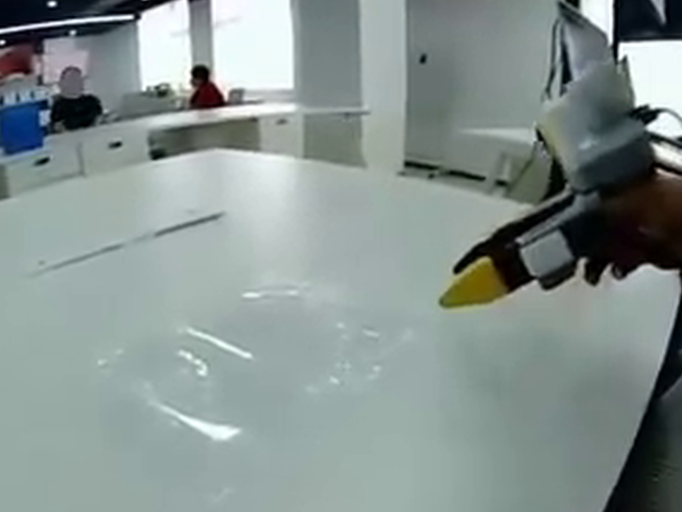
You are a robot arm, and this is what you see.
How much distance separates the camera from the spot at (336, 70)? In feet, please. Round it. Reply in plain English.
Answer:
Roughly 15 feet.
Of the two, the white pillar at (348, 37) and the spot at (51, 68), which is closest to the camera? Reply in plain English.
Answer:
The white pillar at (348, 37).
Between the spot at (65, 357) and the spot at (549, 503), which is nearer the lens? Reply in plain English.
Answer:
The closer one is the spot at (549, 503).
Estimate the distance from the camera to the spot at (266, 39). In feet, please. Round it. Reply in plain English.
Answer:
Roughly 19 feet from the viewpoint.
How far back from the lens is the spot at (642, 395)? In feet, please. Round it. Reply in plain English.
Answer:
Approximately 1 foot.
